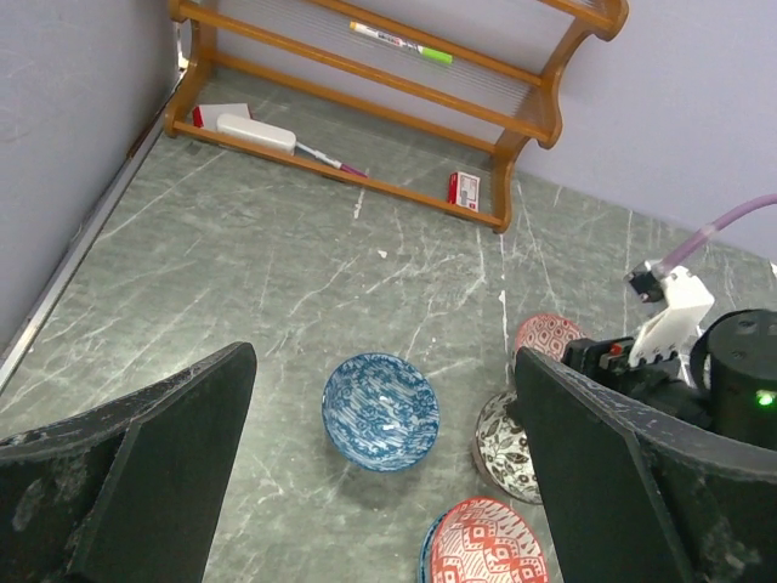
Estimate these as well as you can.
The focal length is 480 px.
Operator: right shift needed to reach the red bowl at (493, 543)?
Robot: yes
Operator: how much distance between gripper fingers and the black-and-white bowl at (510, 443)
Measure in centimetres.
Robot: It's 43.8cm.
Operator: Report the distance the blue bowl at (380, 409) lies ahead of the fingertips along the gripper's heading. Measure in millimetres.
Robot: Approximately 151mm.
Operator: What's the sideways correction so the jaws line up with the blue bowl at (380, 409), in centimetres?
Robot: Looks like 1.0cm to the left.
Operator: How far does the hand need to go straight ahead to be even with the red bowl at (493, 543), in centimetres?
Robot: Close to 2.8cm.
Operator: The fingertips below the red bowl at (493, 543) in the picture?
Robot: No.
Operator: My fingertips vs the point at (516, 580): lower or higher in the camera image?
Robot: In the camera image, the fingertips appear higher than the point at (516, 580).
